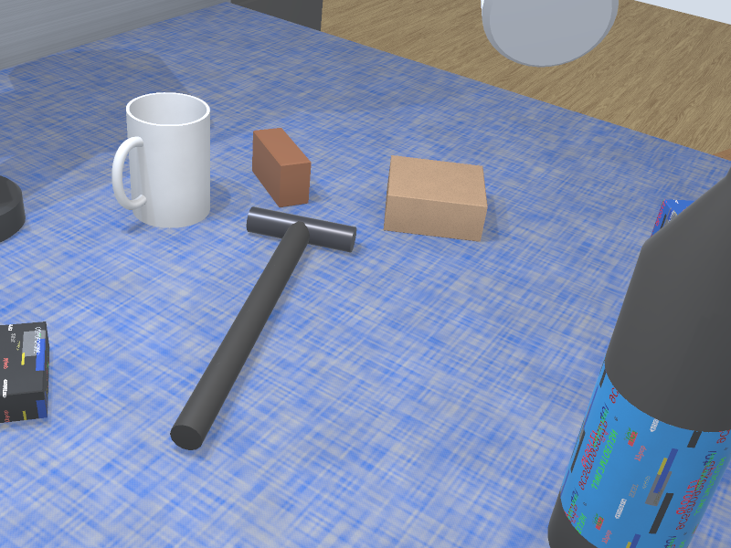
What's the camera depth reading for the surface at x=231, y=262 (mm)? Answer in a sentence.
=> The camera is 831 mm from the surface at x=231, y=262.
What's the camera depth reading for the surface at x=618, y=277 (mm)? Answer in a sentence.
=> The camera is 880 mm from the surface at x=618, y=277.
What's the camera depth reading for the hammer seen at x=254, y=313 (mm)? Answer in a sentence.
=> The camera is 727 mm from the hammer seen at x=254, y=313.
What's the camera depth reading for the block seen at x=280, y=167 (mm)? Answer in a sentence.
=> The camera is 898 mm from the block seen at x=280, y=167.
